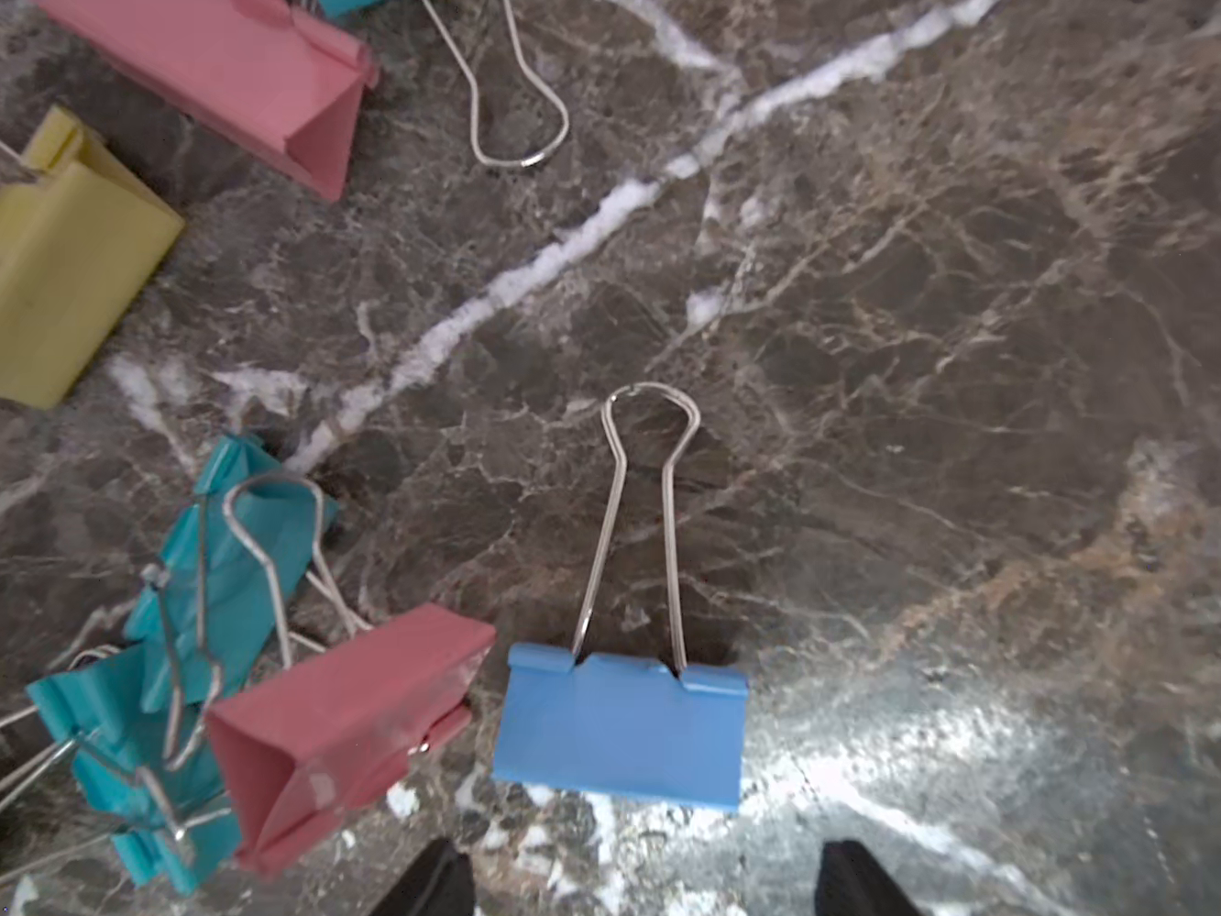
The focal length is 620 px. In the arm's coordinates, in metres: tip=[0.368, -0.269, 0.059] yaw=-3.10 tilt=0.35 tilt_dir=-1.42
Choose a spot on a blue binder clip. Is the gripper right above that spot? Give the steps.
Blue binder clip: pixel (621, 727)
Spot straight below the gripper: (650, 773)
Error right in the picture ≈ -0.007 m
Error up in the picture ≈ 0.008 m
Picture right, in the arm's axes = (cos(yaw), sin(yaw)) = (cos(-3.10), sin(-3.10)) = (-0.999, -0.042)
Picture up, in the arm's axes = (-sin(yaw), cos(yaw)) = (0.042, -0.999)
Move = error right × picture right + error up × picture up = -0.007 × (-0.999, -0.042) + 0.008 × (0.042, -0.999) = (0.007, -0.008) m
New position = tip + move = (0.368, -0.269) + (0.007, -0.008) = (0.375, -0.277) m
Length of the move = √(0.007² + (-0.008)²) = 0.011 m
Lined up (within 0.02 m)? 0.011 < 0.02, so yes
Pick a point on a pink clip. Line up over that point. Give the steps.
Pink clip: pixel (346, 738)
Spot straight below the gripper: (650, 773)
Error right in the picture ≈ -0.049 m
Error up in the picture ≈ 0.017 m
Picture right, in the arm's axes = (cos(yaw), sin(yaw)) = (cos(-3.10), sin(-3.10)) = (-0.999, -0.042)
Picture up, in the arm's axes = (-sin(yaw), cos(yaw)) = (0.042, -0.999)
Move = error right × picture right + error up × picture up = -0.049 × (-0.999, -0.042) + 0.017 × (0.042, -0.999) = (0.050, -0.015) m
New position = tip + move = (0.368, -0.269) + (0.050, -0.015) = (0.418, -0.284) m
Length of the move = √(0.050² + (-0.015)²) = 0.052 m
Lined up already (within 0.02 m)? 0.052 ≥ 0.02, so no
